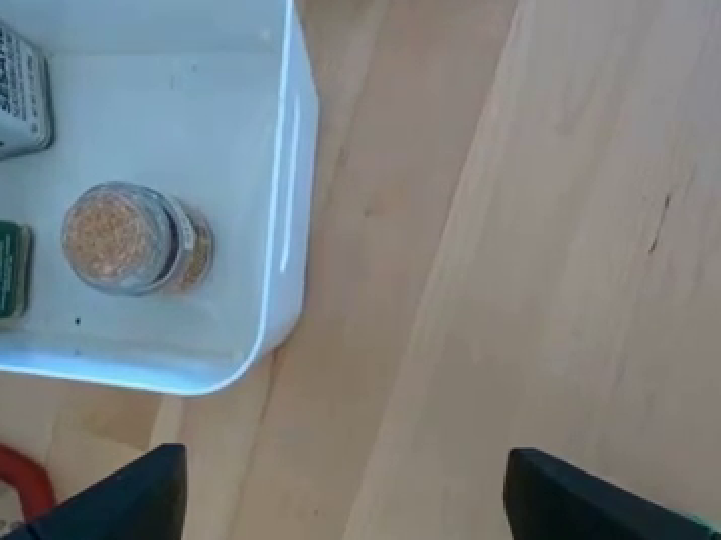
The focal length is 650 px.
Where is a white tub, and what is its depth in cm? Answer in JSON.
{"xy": [186, 99], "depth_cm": 27.4}
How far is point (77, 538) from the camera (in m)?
0.07
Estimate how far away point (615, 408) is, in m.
0.24
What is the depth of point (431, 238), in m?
0.26
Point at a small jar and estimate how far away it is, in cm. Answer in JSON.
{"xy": [137, 236], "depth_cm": 21.9}
